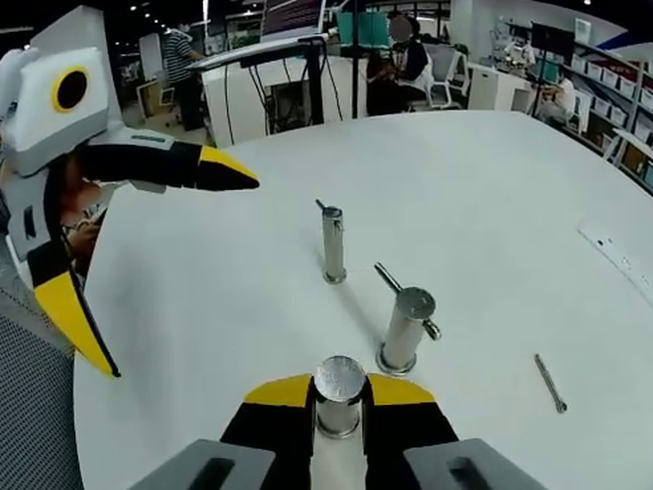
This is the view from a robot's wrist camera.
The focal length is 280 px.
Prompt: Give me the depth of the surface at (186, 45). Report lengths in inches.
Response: around 84.5 inches

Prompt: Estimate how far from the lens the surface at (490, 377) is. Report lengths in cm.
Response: around 14.8 centimeters

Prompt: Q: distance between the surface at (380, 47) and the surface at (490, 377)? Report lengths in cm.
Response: around 175.4 centimeters

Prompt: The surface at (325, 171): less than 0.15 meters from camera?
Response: no

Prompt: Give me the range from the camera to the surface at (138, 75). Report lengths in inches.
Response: around 123.4 inches

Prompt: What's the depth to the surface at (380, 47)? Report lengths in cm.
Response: around 134.7 centimeters

